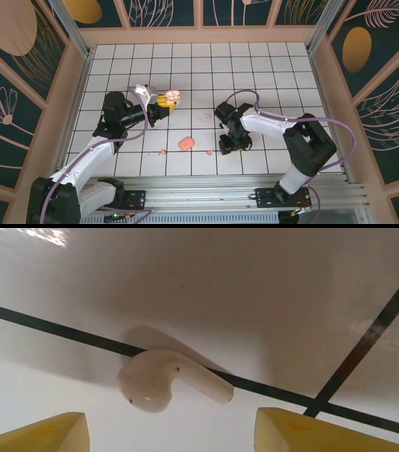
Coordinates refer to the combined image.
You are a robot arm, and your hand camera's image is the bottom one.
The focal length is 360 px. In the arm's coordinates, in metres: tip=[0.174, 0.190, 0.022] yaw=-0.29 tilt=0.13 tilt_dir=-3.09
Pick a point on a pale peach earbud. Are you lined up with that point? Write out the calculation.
Pale peach earbud: pixel (167, 381)
Going straight down, the gripper lands at: (174, 392)
Offset right in the image ≈ -0.001 m
Offset up in the image ≈ 0.011 m
Image right, in the arm's axes = (cos(yaw), sin(yaw)) = (cos(-0.29), sin(-0.29)) = (0.958, -0.286)
Image up, in the arm's axes = (-sin(yaw), cos(yaw)) = (0.286, 0.958)
Move = offset right × image right + offset up × image up = -0.001 × (0.958, -0.286) + 0.011 × (0.286, 0.958) = (0.002, 0.011) m
New position = tip + move = (0.174, 0.190) + (0.002, 0.011) = (0.176, 0.201) m
Length of the move = √(0.002² + 0.011²) = 0.011 m
Lined up (within 0.02 m)? 0.011 < 0.02, so yes
